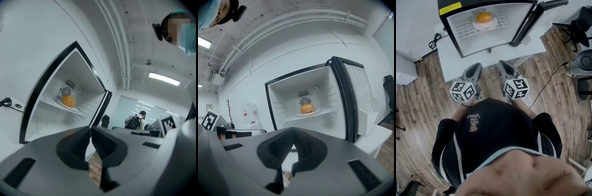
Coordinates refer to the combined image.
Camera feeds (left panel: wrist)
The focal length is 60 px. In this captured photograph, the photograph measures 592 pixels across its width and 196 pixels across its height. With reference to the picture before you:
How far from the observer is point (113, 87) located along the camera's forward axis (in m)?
2.539

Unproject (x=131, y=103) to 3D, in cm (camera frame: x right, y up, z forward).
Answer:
(183.6, -29.5, 293.7)

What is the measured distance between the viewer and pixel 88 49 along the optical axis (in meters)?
0.951

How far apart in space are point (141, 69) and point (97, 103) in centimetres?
295.6

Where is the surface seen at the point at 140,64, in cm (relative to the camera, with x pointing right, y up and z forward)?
(184.8, 142.5, 200.0)

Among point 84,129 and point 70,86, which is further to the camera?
point 70,86

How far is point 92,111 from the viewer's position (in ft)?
1.470

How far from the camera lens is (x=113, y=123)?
2.835m

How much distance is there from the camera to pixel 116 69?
232.1cm

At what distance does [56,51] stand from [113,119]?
3283 millimetres

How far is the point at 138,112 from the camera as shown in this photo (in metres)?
2.669

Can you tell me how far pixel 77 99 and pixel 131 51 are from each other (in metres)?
2.276

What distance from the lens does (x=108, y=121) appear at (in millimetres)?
2718

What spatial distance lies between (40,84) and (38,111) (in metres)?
0.279

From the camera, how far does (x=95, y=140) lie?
0.296 feet

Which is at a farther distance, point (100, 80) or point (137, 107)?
point (137, 107)

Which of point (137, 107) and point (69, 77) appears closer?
point (69, 77)
